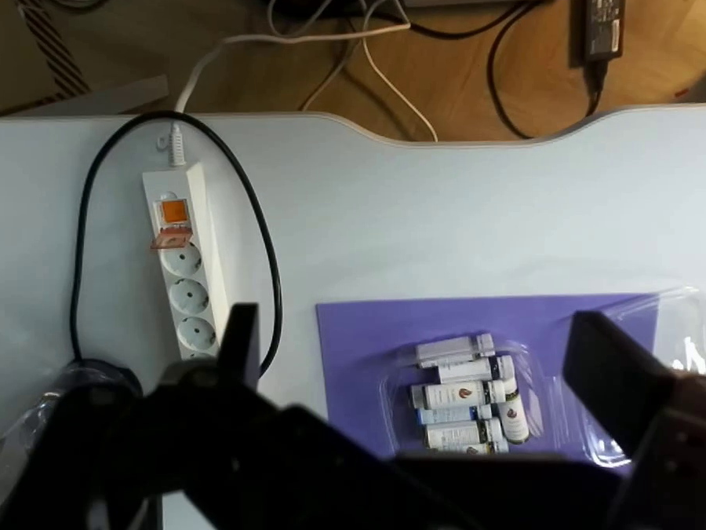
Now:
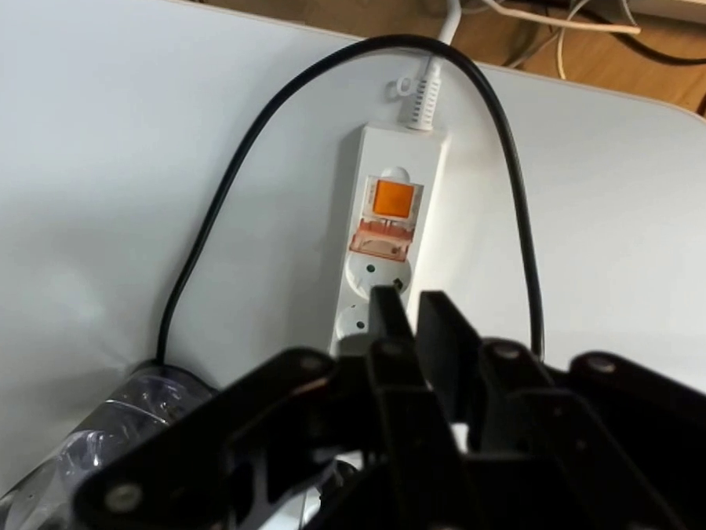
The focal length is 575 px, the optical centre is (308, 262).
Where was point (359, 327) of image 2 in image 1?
[189, 297]
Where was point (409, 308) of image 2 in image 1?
[207, 275]
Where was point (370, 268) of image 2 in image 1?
[182, 256]
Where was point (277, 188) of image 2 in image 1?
[114, 221]
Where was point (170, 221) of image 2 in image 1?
[55, 260]
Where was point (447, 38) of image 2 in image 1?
[180, 107]
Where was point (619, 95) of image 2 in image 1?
[284, 118]
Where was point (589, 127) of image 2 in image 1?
[276, 139]
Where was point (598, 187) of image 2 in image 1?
[295, 172]
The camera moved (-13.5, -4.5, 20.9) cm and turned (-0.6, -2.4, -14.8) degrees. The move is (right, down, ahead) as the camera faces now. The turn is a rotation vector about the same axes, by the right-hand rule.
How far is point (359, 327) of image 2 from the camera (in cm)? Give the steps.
Match in image 1: (189, 297)
Lens distortion: small
Without the rotation = (189, 297) rotated by (0.6, 2.4, 14.8) degrees = (210, 263)
Parallax in x = 210 - 359 = -149 px
Pixels from centre = 210 - 308 = -98 px
Depth = (focal length · move right - pixels from centre · move ahead) / parallax = (575 · (-13.5) - (-98) · 20.9) / (-149) = (-7762.5 - (-2048.2)) / (-149) = -5714.3 / (-149) = 38.4 cm
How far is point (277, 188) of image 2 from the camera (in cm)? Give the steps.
Match in image 1: (114, 221)
Lens distortion: small
Without the rotation = (114, 221) rotated by (0.6, 2.4, 14.8) degrees = (157, 171)
Parallax in x = 157 - 277 = -120 px
Pixels from centre = 157 - 308 = -151 px
Depth = (focal length · move right - pixels from centre · move ahead) / parallax = (575 · (-13.5) - (-151) · 20.9) / (-120) = (-7762.5 - (-3155.9)) / (-120) = -4606.6 / (-120) = 38.4 cm
